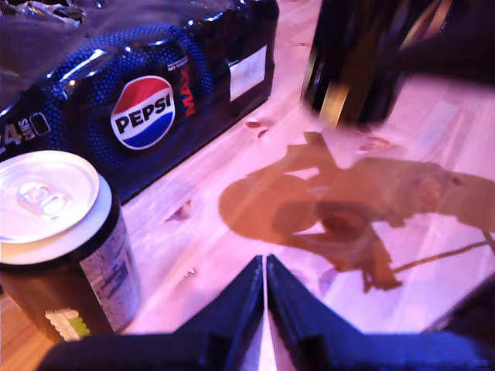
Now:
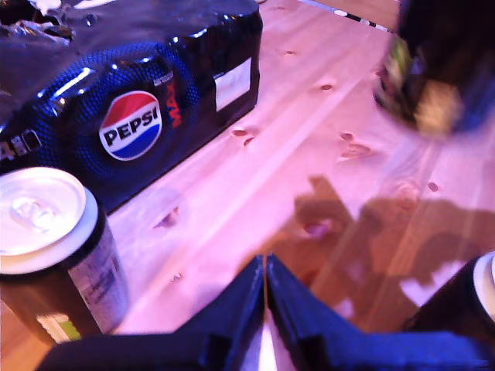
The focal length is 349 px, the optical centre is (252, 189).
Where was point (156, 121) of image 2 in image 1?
[169, 109]
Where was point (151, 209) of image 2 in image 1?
[162, 202]
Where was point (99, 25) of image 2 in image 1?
[111, 7]
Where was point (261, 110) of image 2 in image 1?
[274, 102]
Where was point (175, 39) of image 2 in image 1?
[191, 22]
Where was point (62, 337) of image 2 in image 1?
[71, 334]
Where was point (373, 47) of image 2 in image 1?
hidden
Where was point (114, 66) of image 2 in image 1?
[127, 48]
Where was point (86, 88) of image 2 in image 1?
[97, 70]
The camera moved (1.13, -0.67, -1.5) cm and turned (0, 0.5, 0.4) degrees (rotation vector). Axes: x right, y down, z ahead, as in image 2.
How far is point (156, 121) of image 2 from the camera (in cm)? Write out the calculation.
In image 1: (169, 109)
Lens distortion: small
Without the rotation = (169, 109) rotated by (0, -0.5, -0.4) degrees = (165, 109)
Shift in y = 109 - 121 = -12 px
Pixels from centre = 109 - 189 = -80 px
Depth = (focal length * move down - pixels from centre * move ahead) / shift = (349 * (-0.67) - (-80) * (-1.5)) / (-12) = (-233.83 - 120) / (-12) = -353.83 / (-12) = 29.5 cm
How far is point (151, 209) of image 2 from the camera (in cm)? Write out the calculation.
In image 1: (162, 202)
Lens distortion: small
Without the rotation = (162, 202) rotated by (0, -0.5, -0.4) degrees = (159, 203)
Shift in x = 159 - 151 = 8 px, too small to triangulate
Estimated depth ≈ 31.7 cm
